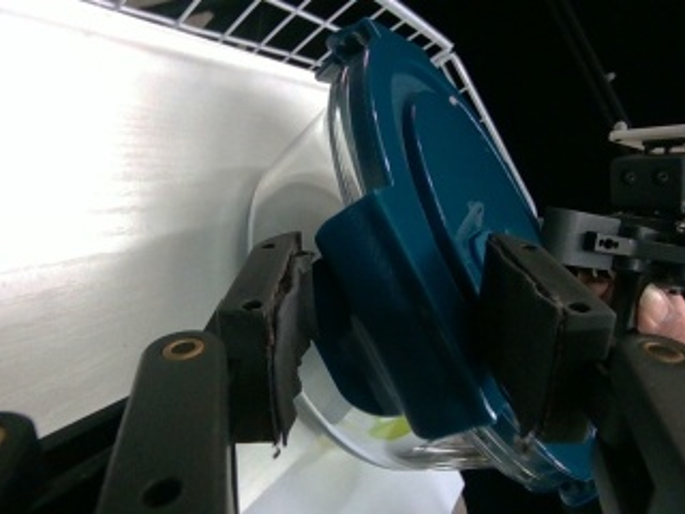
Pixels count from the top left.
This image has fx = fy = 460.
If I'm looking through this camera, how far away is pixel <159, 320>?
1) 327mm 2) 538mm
1) 327mm
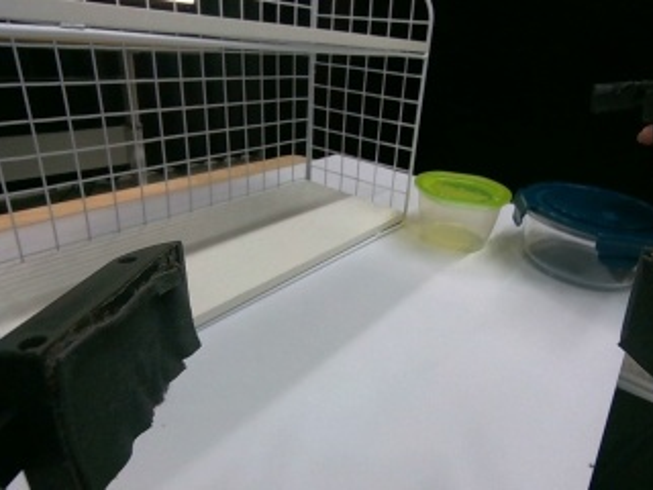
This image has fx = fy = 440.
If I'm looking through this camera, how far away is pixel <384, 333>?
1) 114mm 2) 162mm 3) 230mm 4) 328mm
4) 328mm
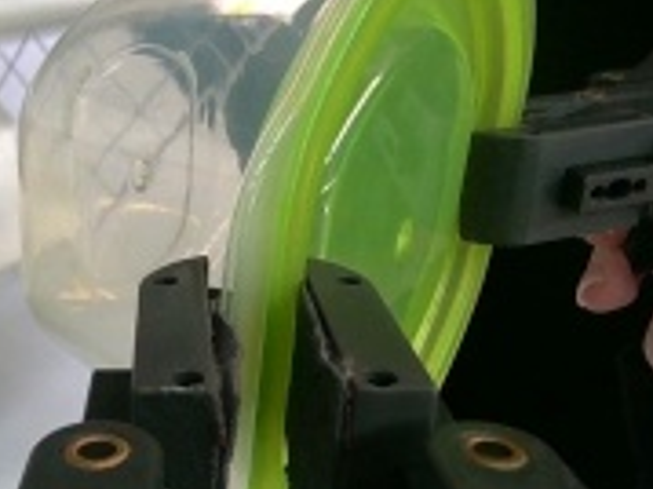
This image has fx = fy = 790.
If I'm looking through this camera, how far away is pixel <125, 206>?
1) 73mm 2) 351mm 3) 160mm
3) 160mm
